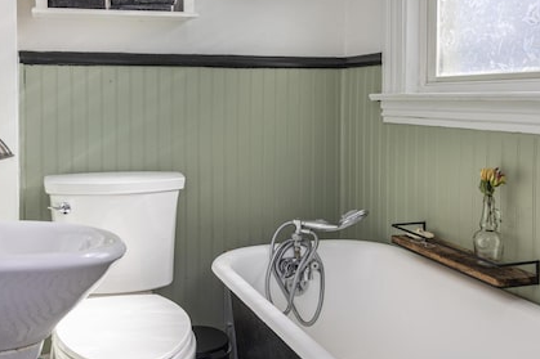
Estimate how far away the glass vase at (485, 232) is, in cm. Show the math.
Edges: (484, 195), (488, 261)
Actual size ≈ 20.1 cm
Size in the image = sqrt((488 - 484)^2 + (261 - 195)^2) = 66 px
Focal length ≈ 580 px
Depth = focal length * actual size / size in the image = 580 * 20.1 / 66 = 176.6 cm
